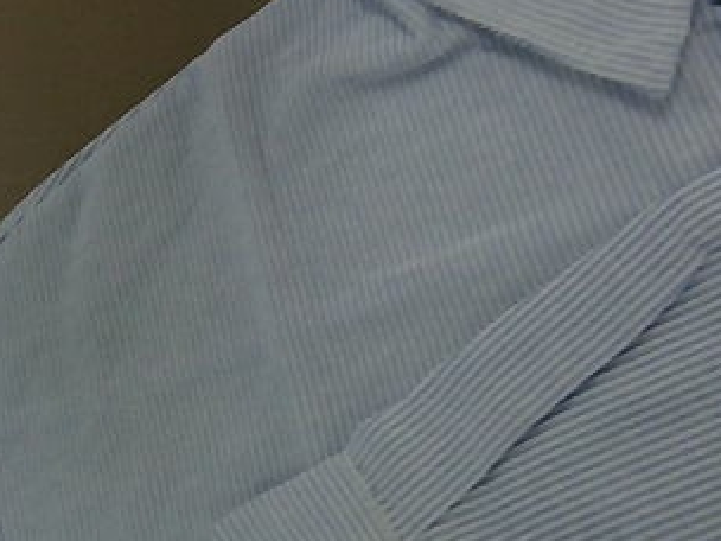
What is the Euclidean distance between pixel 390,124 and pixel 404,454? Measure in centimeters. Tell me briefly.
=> My estimate is 9.3 centimetres.
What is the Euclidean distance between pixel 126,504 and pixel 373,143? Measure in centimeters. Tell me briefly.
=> My estimate is 12.8 centimetres.
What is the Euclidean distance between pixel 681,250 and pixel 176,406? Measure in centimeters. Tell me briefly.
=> My estimate is 14.7 centimetres.
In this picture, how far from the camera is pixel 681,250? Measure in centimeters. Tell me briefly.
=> Estimated at 27.6 centimetres.
